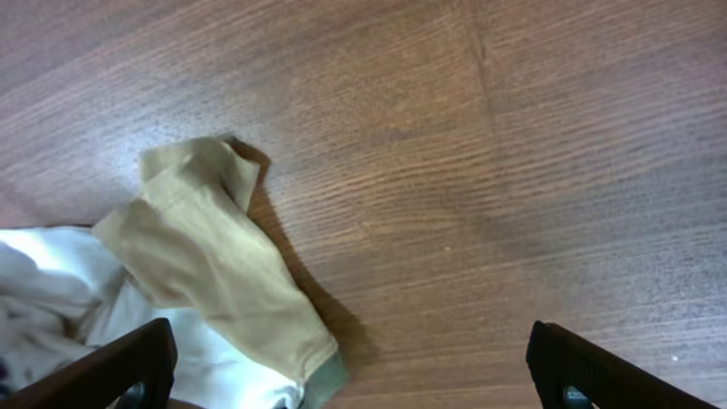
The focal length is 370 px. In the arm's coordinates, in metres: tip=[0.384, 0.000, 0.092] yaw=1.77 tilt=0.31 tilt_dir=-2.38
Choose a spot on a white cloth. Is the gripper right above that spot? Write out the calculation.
White cloth: pixel (72, 305)
Spot straight below the gripper: (393, 238)
Gap right in the image ≈ -0.213 m
Gap up in the image ≈ -0.058 m
Image right, in the arm's axes = (cos(yaw), sin(yaw)) = (cos(1.77), sin(1.77)) = (-0.198, 0.980)
Image up, in the arm's axes = (-sin(yaw), cos(yaw)) = (-0.980, -0.198)
Move = gap right · image right + gap up · image up = -0.213 · (-0.198, 0.980) + (-0.058) · (-0.980, -0.198) = (0.099, -0.197) m
Goal = tip + move = (0.384, 0.000) + (0.099, -0.197) = (0.483, -0.197) m
Distance to move = √(0.099² + (-0.197)²) = 0.220 m
Lined up (within 0.02 m)? 0.220 ≥ 0.02, so no
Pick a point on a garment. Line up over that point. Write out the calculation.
Garment: pixel (200, 257)
Spot straight below the gripper: (393, 238)
Gap right in the image ≈ -0.106 m
Gap up in the image ≈ -0.014 m
Image right, in the arm's axes = (cos(yaw), sin(yaw)) = (cos(1.77), sin(1.77)) = (-0.198, 0.980)
Image up, in the arm's axes = (-sin(yaw), cos(yaw)) = (-0.980, -0.198)
Move = gap right · image right + gap up · image up = -0.106 · (-0.198, 0.980) + (-0.014) · (-0.980, -0.198) = (0.035, -0.101) m
Goal = tip + move = (0.384, 0.000) + (0.035, -0.101) = (0.419, -0.101) m
Distance to move = √(0.035² + (-0.101)²) = 0.107 m
Lined up before the move (within 0.02 m)? 0.107 ≥ 0.02, so no
